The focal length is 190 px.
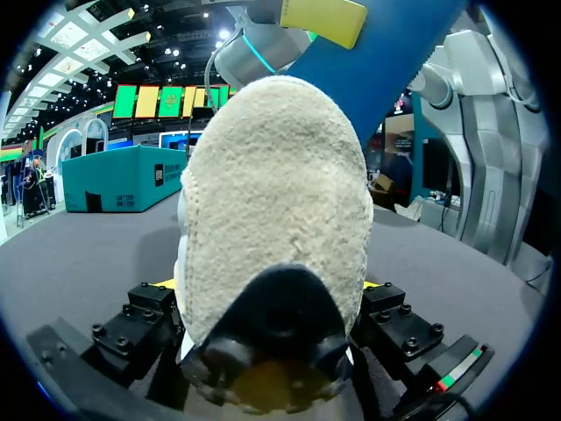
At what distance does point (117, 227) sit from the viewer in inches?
9.12

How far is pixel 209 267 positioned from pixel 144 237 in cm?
23.5

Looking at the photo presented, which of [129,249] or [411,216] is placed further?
[411,216]

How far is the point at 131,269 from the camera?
139 mm

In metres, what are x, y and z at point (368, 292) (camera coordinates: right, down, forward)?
(0.043, 0.038, 0.071)

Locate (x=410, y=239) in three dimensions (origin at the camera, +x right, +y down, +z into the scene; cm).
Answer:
(22.7, 5.0, 24.6)

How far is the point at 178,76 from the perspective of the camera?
3956 mm

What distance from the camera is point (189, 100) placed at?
4457 millimetres

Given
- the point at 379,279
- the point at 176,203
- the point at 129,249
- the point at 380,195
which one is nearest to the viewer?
the point at 379,279

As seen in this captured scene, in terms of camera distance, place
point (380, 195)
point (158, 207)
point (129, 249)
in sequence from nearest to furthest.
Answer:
point (129, 249) → point (158, 207) → point (380, 195)

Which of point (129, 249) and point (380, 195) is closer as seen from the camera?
point (129, 249)

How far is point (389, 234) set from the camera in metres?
0.269

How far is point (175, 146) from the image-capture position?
4.418 meters

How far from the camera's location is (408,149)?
10.445 ft

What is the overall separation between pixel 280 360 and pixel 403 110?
5011 millimetres

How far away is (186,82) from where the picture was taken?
4.125 meters

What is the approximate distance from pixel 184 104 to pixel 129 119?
1.900 meters

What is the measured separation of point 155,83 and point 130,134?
1.764m

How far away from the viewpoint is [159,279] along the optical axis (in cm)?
13.6

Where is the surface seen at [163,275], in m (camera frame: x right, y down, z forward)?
(-0.104, 0.061, 0.143)

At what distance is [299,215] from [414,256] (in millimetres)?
235

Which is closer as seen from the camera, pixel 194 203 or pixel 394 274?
pixel 194 203

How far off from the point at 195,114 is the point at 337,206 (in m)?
2.650
